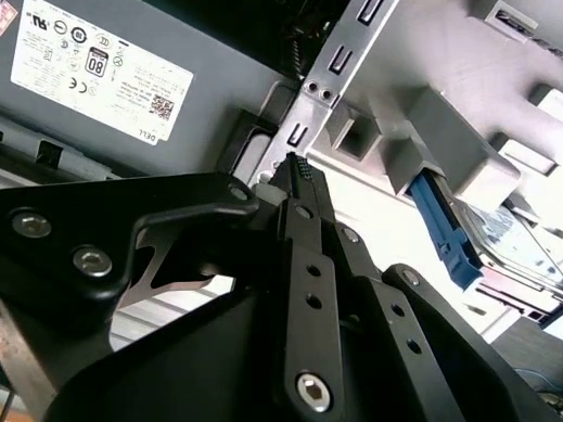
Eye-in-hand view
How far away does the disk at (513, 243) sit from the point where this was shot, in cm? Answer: 29.9 centimetres
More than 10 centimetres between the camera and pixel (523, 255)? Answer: yes
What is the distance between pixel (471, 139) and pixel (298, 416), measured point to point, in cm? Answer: 23.3 centimetres
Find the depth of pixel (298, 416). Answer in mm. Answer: 59 millimetres
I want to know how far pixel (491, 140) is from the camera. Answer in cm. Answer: 36.5 centimetres
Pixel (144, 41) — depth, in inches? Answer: 7.3 inches
